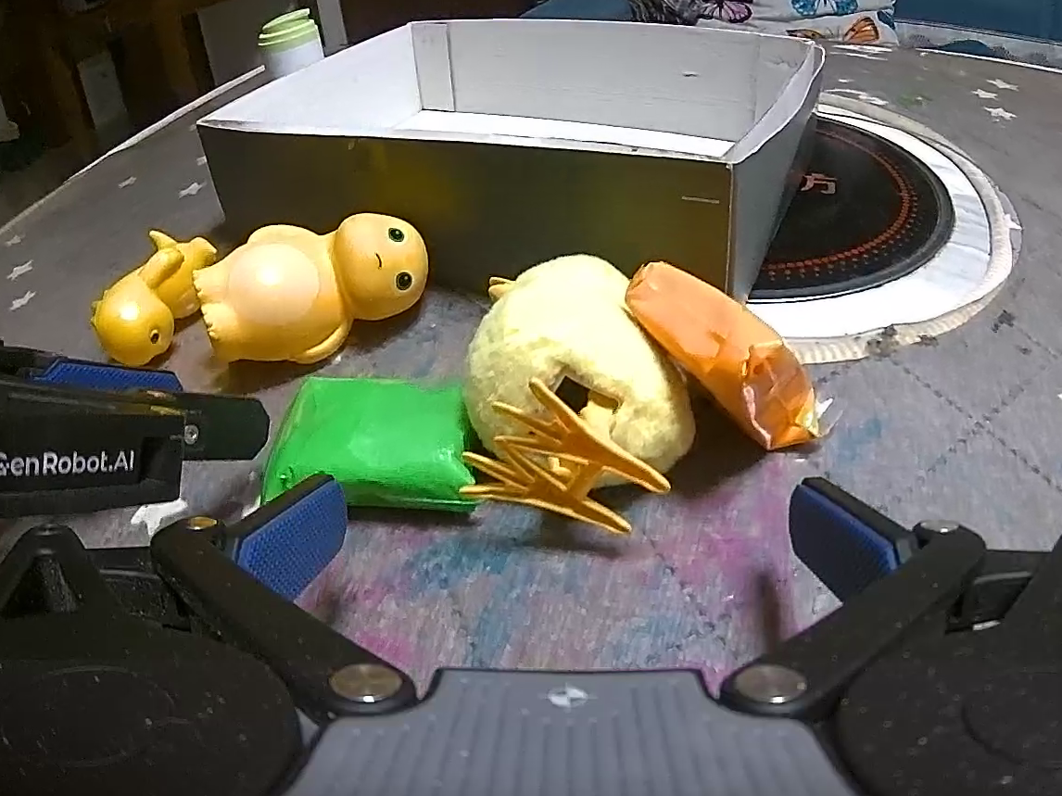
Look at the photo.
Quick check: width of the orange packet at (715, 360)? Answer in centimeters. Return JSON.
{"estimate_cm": 2.2}

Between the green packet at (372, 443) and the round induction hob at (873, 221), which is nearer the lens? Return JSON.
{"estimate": "green packet"}

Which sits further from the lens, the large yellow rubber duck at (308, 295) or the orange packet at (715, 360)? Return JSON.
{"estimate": "large yellow rubber duck"}

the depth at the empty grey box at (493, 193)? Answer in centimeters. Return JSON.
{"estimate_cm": 24.6}

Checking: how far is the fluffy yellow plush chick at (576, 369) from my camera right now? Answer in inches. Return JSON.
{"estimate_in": 6.7}

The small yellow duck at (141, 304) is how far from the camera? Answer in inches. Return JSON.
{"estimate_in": 10.0}

